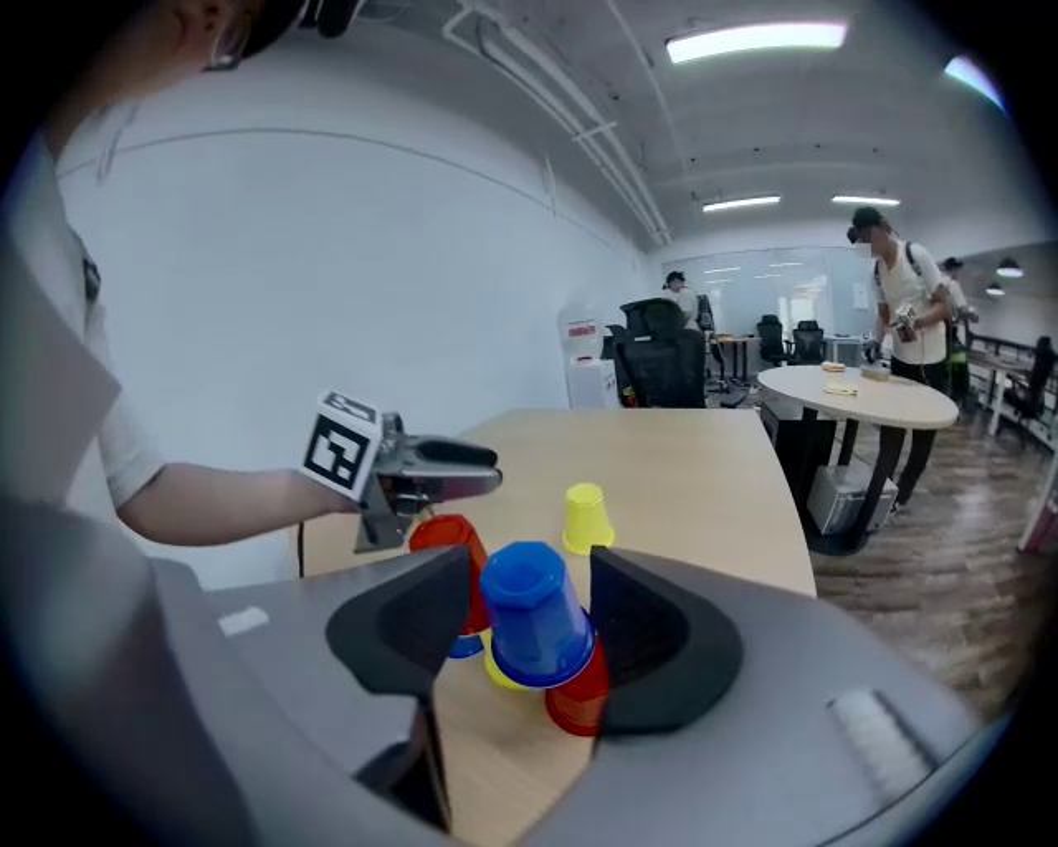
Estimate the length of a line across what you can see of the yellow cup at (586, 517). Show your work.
True size ≈ 5.3 cm
Opposite edges: (566, 524), (606, 512)
Apparent size = √((606 − 566)² + (524 − 512)²) = 42 px
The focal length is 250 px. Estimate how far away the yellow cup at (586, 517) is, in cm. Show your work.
Distance = focal length × true size ÷ apparent size = 250 × 5.3 ÷ 42 = 31.5 cm
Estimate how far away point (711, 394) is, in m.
3.214
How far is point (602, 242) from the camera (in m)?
2.484
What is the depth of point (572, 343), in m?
1.780
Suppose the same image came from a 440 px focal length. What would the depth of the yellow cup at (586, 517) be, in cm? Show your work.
Distance = focal length × true size ÷ apparent size = 440 × 5.3 ÷ 42 = 55.5 cm
